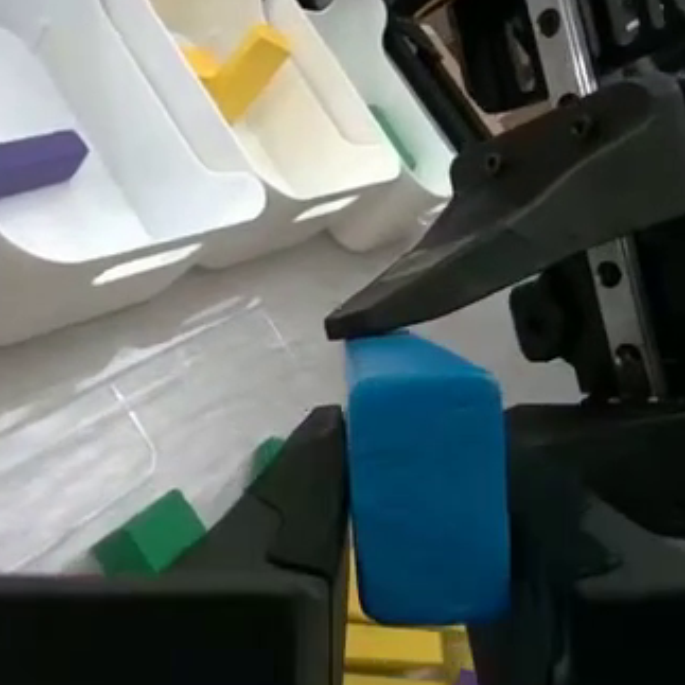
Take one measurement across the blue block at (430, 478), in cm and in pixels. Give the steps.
True size ≈ 1.5 cm
Opposite edges: (351, 482), (506, 475)
Size in pixels = sqrt((506 - 351)^2 + (482 - 475)^2) = 155 px
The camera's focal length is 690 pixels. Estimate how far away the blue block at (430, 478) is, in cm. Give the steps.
Depth = focal length * true size / size in pixels = 690 * 1.5 / 155 = 6.7 cm
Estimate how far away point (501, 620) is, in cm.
7.0
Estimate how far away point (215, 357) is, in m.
0.365
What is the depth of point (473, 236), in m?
0.130
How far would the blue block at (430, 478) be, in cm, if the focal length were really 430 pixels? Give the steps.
Depth = focal length * true size / size in pixels = 430 * 1.5 / 155 = 4.2 cm
